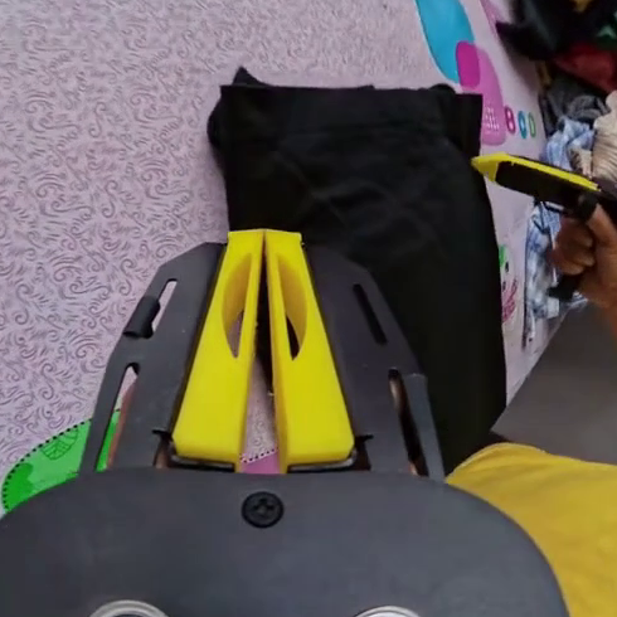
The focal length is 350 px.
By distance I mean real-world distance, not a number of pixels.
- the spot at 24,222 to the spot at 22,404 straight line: 9.1 cm.
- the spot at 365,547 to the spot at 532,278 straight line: 60.0 cm.
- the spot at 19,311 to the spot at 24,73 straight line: 11.5 cm.
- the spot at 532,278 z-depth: 52.6 cm.
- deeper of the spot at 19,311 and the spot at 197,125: The spot at 197,125.
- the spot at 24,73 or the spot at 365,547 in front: The spot at 365,547.
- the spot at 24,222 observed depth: 12.2 cm.
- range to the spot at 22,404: 13.5 cm.
